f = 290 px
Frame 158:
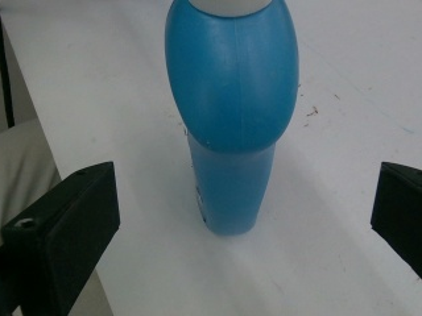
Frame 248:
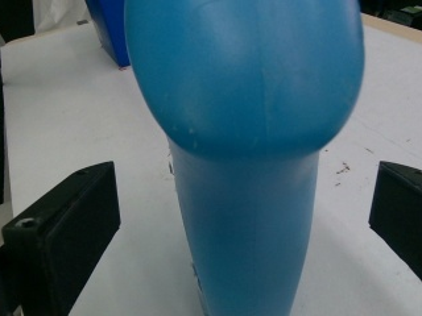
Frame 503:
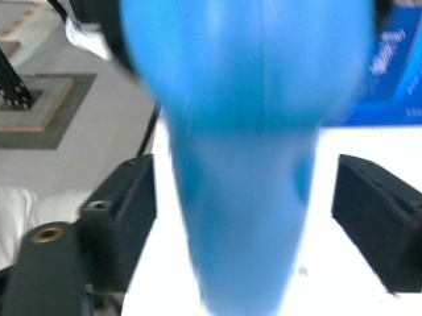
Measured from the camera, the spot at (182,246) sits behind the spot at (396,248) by 21.8 centimeters.
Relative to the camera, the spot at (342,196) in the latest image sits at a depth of 9.6 centimeters.
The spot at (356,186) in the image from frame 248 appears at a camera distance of 21.6 centimeters.
